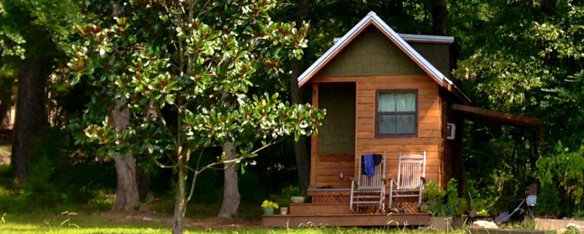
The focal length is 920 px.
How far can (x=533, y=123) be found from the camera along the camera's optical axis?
22.6 metres

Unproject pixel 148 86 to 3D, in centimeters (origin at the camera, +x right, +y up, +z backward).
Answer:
(-213, 45, -1360)

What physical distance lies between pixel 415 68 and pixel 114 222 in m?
7.95

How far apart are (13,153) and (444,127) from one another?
14.4m

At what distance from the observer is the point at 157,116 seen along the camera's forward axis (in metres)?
15.9

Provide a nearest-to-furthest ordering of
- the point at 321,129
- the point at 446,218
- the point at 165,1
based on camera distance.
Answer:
the point at 165,1 < the point at 446,218 < the point at 321,129

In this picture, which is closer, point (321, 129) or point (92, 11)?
point (92, 11)

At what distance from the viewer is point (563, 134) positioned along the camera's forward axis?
23.0 m

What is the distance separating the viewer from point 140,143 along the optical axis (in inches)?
579

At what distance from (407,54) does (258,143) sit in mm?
8368

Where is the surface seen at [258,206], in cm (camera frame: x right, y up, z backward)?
(-99, -266, -2723)

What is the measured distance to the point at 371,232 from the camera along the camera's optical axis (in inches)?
685

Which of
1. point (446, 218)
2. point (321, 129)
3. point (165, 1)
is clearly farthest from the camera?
point (321, 129)

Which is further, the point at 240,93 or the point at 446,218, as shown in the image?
the point at 446,218

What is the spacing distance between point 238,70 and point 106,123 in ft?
7.29

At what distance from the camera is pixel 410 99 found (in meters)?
21.9

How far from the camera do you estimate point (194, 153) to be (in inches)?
1103

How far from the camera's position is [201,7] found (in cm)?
1582

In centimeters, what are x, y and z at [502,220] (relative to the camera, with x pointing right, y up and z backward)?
(476, -235, -2091)

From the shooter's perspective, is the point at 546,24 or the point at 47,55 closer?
the point at 546,24

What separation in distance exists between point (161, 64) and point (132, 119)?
67.8 inches

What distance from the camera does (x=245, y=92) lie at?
1499 centimetres

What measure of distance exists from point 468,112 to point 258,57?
9306 mm
